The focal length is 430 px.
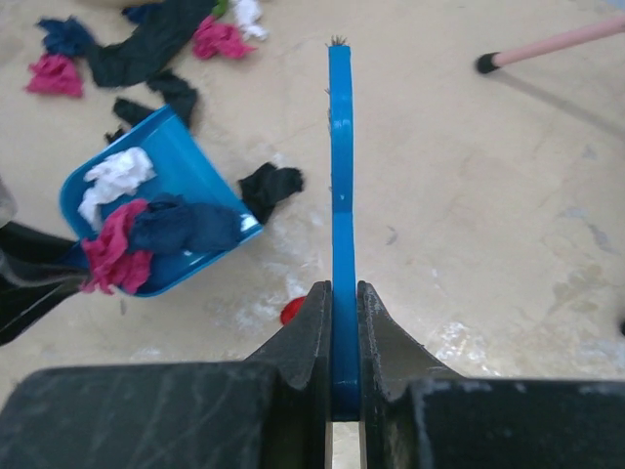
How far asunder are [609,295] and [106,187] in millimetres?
468

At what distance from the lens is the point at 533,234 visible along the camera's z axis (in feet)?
1.356

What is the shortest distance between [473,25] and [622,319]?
1.147 feet

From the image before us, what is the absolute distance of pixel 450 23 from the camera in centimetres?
46.3

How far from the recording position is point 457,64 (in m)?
0.453

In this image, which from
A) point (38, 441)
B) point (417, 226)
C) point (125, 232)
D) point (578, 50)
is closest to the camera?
point (38, 441)

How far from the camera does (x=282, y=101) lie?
0.455 meters

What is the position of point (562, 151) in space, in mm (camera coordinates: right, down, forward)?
(266, -88, 428)

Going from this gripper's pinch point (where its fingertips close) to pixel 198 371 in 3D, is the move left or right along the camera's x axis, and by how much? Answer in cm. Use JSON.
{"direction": "left", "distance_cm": 2.1}

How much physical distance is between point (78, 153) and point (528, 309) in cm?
48.2

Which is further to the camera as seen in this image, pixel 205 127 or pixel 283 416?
pixel 205 127

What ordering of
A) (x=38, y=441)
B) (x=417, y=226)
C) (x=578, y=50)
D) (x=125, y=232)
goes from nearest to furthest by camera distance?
(x=38, y=441), (x=125, y=232), (x=417, y=226), (x=578, y=50)

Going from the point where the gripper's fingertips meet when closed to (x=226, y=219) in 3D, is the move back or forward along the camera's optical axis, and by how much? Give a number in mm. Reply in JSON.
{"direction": "forward", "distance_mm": 177}

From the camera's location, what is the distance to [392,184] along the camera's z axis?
432 mm

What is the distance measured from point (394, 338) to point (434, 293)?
33.2 cm

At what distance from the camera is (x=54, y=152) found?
0.458m

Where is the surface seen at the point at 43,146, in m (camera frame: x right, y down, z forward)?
(-0.276, -0.091, 0.460)

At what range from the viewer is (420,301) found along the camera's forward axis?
0.408 metres

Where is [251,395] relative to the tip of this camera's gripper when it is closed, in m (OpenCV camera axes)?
(-0.016, -0.015, -0.113)

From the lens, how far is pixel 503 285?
40.6cm

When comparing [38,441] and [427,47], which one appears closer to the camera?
[38,441]

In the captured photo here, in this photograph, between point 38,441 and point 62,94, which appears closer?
point 38,441

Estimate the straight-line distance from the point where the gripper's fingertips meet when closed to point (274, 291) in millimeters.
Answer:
276

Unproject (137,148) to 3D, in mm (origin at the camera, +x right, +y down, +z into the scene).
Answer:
(-136, -67, 344)

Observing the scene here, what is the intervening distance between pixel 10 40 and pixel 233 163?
0.282 metres

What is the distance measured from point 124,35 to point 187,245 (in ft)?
0.980

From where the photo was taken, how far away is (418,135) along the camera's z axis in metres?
0.440
